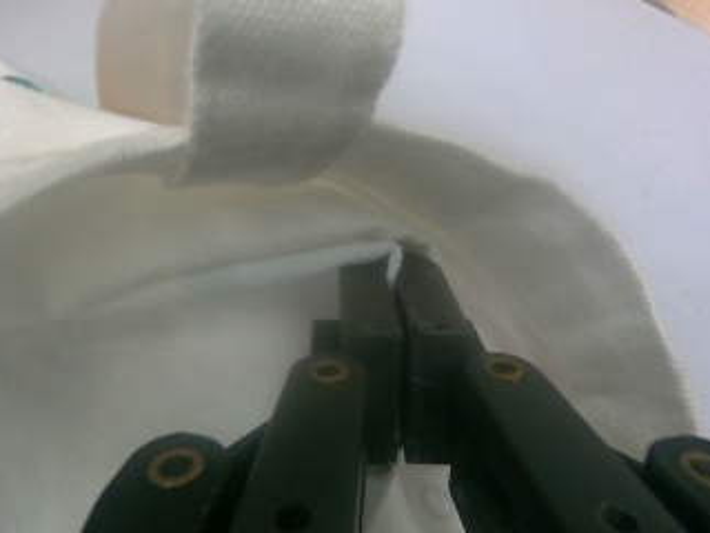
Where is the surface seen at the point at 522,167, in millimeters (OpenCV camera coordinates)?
(55, -33, 160)

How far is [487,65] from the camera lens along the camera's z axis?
0.589ft

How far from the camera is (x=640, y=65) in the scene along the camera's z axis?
181mm

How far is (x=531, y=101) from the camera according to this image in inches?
6.79

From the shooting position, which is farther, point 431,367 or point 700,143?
point 700,143

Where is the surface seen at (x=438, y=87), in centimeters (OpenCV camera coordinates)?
(3.0, -6.5, 17.5)

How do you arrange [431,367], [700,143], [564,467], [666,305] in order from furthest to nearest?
[700,143]
[666,305]
[431,367]
[564,467]

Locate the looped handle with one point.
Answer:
(289, 83)

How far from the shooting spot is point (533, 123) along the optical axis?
0.168 meters

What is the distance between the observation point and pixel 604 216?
6.00 inches

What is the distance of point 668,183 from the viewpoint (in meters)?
0.158

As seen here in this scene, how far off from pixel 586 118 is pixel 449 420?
13.6 cm

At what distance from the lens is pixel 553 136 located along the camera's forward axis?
0.166 meters

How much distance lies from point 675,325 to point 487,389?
0.097 meters

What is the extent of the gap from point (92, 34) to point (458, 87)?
0.469 ft

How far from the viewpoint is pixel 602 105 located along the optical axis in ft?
0.565

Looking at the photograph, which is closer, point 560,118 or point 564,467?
point 564,467
